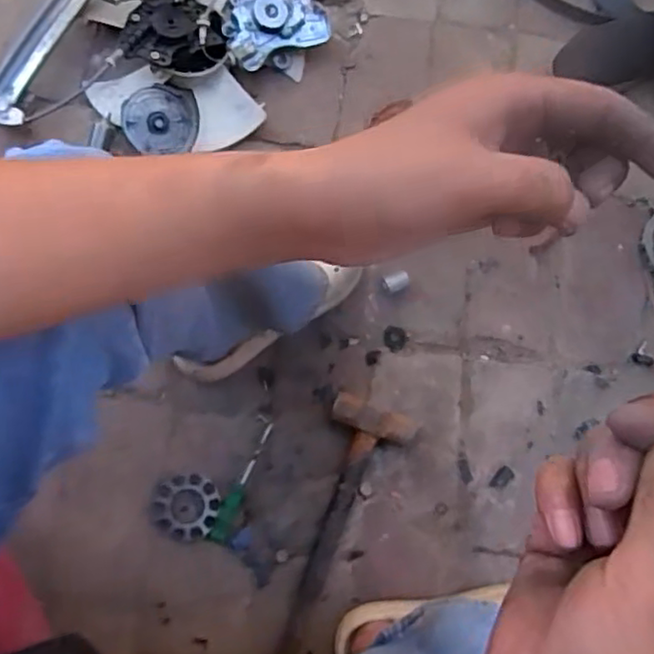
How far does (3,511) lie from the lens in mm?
453

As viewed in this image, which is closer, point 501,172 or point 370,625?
point 501,172

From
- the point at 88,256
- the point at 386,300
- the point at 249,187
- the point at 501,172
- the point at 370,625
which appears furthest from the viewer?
the point at 386,300

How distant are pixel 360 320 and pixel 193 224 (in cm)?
56.5

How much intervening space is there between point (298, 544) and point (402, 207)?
617 mm

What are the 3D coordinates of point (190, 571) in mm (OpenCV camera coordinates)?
(-158, 283, 762)

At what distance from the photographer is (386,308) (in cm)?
82.3

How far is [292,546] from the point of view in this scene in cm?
77.3

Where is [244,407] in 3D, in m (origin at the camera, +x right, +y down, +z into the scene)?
(-0.102, 0.099, 0.802)

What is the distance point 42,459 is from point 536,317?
0.62 m

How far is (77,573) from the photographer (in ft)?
2.47

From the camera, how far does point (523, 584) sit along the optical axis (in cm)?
23.8

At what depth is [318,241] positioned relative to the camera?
262 mm

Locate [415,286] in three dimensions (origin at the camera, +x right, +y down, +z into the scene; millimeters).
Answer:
(112, -52, 823)

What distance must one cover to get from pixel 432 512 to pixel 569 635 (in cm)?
60.6

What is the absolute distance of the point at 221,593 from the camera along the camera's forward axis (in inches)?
29.81

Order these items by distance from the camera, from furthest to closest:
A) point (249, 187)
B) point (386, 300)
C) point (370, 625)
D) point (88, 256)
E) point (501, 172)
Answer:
point (386, 300)
point (370, 625)
point (88, 256)
point (249, 187)
point (501, 172)

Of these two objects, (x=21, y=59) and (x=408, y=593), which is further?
(x=21, y=59)

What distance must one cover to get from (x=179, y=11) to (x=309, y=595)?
75.2 cm

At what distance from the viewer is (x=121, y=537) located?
2.502 feet

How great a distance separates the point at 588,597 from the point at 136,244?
0.21 metres

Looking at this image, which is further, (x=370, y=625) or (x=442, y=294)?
(x=442, y=294)

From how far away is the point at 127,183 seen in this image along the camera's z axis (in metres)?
0.27
